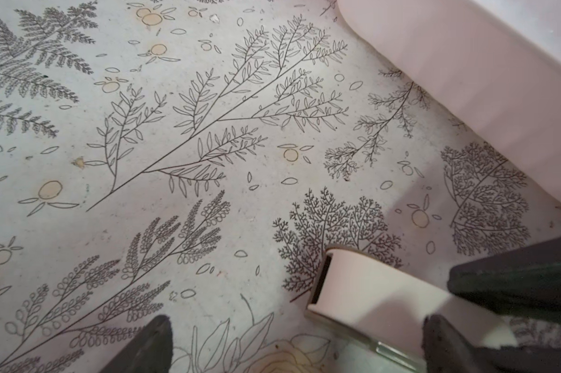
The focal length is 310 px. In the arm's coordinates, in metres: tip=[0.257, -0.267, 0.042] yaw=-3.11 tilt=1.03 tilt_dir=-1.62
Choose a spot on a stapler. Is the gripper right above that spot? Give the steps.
Stapler: pixel (369, 295)
Where the gripper would land: (284, 341)
Offset right in the image ≈ 0.024 m
Offset up in the image ≈ 0.011 m
Image right, in the arm's axes = (cos(yaw), sin(yaw)) = (cos(-3.11), sin(-3.11)) = (-1.000, -0.032)
Image up, in the arm's axes = (-sin(yaw), cos(yaw)) = (0.032, -1.000)
Move = offset right × image right + offset up × image up = 0.024 × (-1.000, -0.032) + 0.011 × (0.032, -1.000) = (-0.024, -0.012) m
Goal = tip + move = (0.257, -0.267) + (-0.024, -0.012) = (0.233, -0.279) m
Length of the move = √((-0.024)² + (-0.012)²) = 0.027 m
Lined up (within 0.02 m)? 0.027 ≥ 0.02, so no
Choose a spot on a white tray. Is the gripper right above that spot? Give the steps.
White tray: pixel (497, 18)
Where the gripper would land: (284, 341)
Offset right in the image ≈ 0.081 m
Offset up in the image ≈ 0.109 m
Image right, in the arm's axes = (cos(yaw), sin(yaw)) = (cos(-3.11), sin(-3.11)) = (-1.000, -0.032)
Image up, in the arm's axes = (-sin(yaw), cos(yaw)) = (0.032, -1.000)
Move = offset right × image right + offset up × image up = 0.081 × (-1.000, -0.032) + 0.109 × (0.032, -1.000) = (-0.078, -0.112) m
Goal = tip + move = (0.257, -0.267) + (-0.078, -0.112) = (0.179, -0.379) m
Length of the move = √((-0.078)² + (-0.112)²) = 0.136 m
Lined up (within 0.02 m)? 0.136 ≥ 0.02, so no
